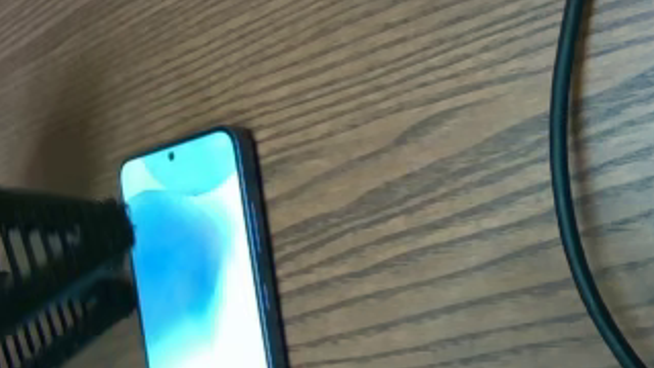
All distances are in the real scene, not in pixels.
Q: How distant is the point at [471, 80] from the point at [477, 111]?
A: 0.4 inches
Q: How far is the point at [471, 80] from me, looking through this camera?
A: 7.7 inches
Q: What's the depth to the point at [569, 207]?
A: 6.8 inches
Q: What's the as-the-crow-flies distance from the point at [215, 236] to the point at [589, 326]?
A: 5.5 inches
Q: what depth is the point at [536, 221] at
A: 7.2 inches
Q: From the camera's point of view, is the point at [215, 236] or the point at [477, 111] farther away?
A: the point at [215, 236]
